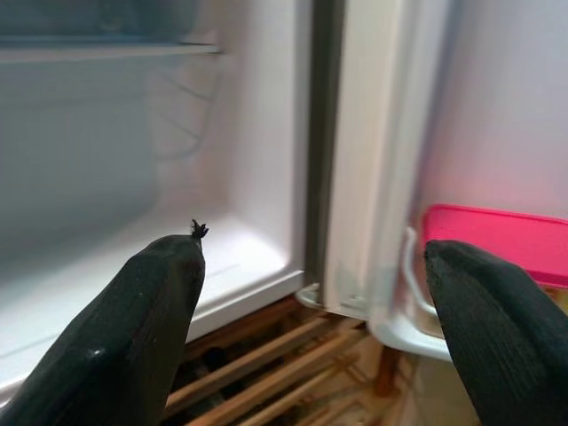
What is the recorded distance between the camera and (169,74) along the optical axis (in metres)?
0.398

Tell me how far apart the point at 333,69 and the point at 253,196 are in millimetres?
172

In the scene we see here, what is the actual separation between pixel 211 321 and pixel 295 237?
0.109 m

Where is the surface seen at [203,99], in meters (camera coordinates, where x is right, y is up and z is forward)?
(-0.094, 0.129, 0.410)

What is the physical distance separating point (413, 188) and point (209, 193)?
0.312m

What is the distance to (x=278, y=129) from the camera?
0.316 meters

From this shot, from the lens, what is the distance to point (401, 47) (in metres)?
0.173

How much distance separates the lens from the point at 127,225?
0.419 metres

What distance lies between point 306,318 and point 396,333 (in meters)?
0.138

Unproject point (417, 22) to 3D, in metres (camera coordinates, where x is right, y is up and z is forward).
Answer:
(0.058, 0.084, 0.159)

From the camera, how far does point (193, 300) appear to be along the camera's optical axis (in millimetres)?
92

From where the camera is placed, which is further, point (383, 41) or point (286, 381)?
point (286, 381)

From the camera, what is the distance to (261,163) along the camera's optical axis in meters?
0.358

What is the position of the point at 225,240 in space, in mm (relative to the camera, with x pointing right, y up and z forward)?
(-67, -31, 399)

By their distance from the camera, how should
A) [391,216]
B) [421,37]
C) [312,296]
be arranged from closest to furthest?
[421,37]
[391,216]
[312,296]

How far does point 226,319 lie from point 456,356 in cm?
27.2

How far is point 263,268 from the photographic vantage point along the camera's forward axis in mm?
361

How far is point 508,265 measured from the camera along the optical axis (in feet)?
0.238

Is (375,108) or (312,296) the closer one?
(375,108)

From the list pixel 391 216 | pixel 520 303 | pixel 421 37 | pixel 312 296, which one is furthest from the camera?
pixel 312 296

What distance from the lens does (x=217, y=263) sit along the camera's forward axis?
1.209 feet

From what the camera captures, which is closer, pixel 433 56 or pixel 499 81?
pixel 433 56
